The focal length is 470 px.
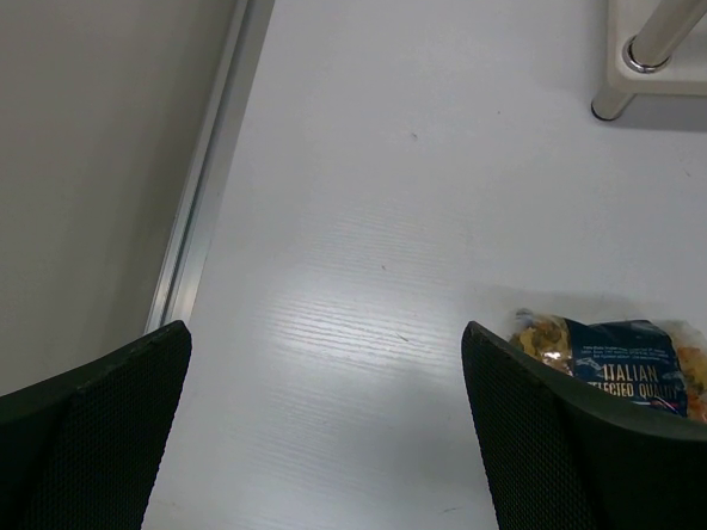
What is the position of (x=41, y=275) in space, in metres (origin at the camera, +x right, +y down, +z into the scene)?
(-0.259, 0.008, 0.378)

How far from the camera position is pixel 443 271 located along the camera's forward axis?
0.37 metres

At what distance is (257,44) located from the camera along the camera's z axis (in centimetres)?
44.7

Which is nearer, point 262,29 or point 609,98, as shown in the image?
point 609,98

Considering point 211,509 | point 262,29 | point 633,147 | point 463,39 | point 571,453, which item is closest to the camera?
point 571,453

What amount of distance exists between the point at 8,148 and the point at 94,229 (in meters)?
0.09

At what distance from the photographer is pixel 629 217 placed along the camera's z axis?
36.8 centimetres

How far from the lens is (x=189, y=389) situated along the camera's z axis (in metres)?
0.37

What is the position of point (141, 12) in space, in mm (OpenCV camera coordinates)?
(-192, -228, 420)

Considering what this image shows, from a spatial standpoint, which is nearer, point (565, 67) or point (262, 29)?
point (565, 67)

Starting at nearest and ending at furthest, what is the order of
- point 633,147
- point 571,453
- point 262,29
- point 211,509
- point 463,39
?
point 571,453 → point 211,509 → point 633,147 → point 463,39 → point 262,29

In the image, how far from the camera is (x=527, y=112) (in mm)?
396

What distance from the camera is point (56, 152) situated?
1.254 feet

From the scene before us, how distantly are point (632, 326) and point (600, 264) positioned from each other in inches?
2.70

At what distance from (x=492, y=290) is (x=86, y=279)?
13.62 inches

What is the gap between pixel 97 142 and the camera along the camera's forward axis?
404mm

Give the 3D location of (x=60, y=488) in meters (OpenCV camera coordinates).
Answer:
(-0.051, 0.039, 0.079)

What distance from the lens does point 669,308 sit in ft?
1.15

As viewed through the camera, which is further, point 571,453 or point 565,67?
point 565,67

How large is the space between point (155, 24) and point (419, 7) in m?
0.24

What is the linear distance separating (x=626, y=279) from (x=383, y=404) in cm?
20.7

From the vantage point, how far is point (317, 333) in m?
0.37

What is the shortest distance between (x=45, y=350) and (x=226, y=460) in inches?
7.08
